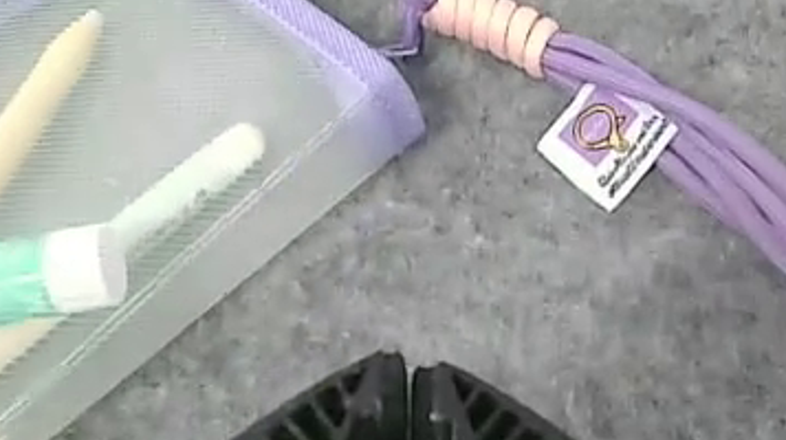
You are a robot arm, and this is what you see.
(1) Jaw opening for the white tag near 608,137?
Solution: 2.9 centimeters, roughly.
